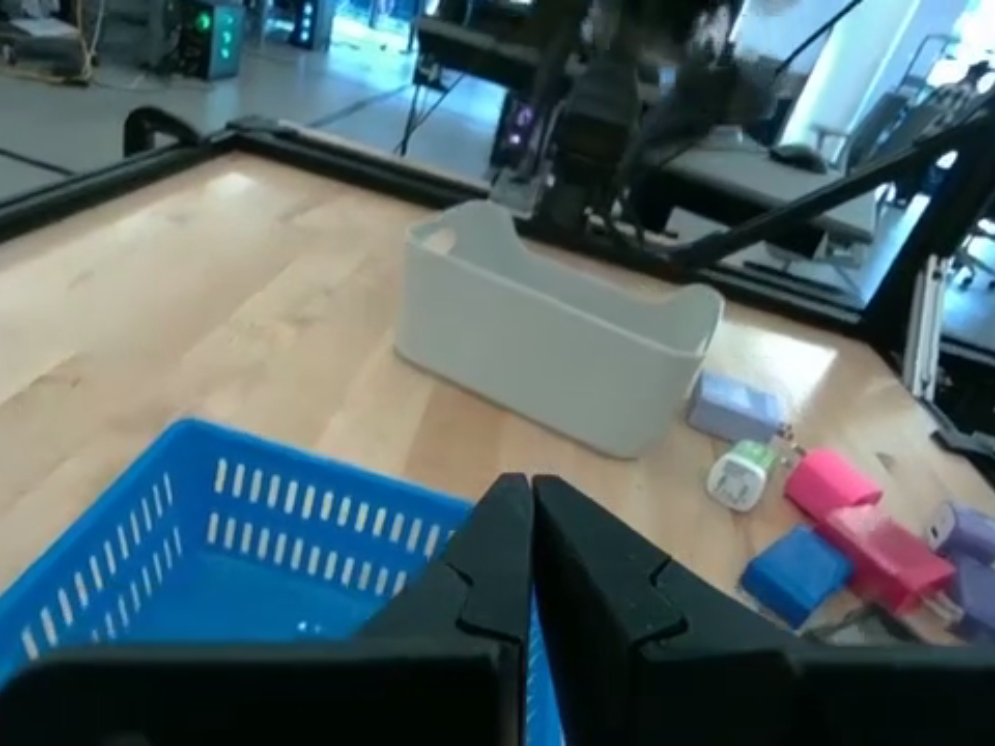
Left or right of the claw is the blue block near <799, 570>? right
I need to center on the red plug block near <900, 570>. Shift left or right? right
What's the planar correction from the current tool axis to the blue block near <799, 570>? 16.0 cm right, 15.4 cm down
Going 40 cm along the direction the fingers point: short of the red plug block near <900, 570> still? no
